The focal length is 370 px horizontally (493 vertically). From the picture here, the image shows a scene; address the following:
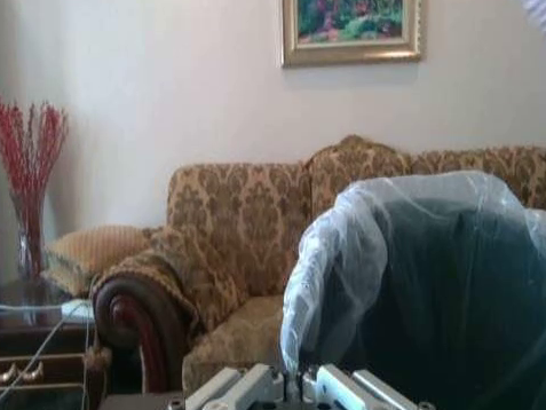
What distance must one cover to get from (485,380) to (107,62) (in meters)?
2.399

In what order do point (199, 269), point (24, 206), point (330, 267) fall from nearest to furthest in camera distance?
point (330, 267) < point (199, 269) < point (24, 206)

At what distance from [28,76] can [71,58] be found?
0.276 m

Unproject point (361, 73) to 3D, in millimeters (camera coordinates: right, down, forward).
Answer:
(521, -581, 2253)

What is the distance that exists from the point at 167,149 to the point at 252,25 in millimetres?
743

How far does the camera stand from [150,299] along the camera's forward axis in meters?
1.352

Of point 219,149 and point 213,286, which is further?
point 219,149

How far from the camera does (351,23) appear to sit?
2242mm

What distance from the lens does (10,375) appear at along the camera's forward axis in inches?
56.56

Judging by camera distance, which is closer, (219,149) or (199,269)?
(199,269)

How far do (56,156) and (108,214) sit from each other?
1.264ft

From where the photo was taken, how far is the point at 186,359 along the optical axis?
52.48 inches

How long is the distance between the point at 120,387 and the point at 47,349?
12.39 inches

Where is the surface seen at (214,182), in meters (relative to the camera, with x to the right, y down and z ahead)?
(-0.308, -0.087, 1.963)

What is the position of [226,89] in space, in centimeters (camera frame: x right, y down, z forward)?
(-28.1, -51.0, 224.5)

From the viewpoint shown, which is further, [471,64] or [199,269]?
[471,64]

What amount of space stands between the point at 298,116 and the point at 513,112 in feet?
4.228

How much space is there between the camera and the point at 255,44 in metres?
2.242

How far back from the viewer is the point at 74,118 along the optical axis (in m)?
2.240

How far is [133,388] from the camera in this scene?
4.684 feet

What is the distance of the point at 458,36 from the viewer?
2251mm

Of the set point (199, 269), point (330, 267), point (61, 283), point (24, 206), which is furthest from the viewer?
point (24, 206)

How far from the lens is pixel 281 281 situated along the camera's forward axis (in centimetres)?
187.8
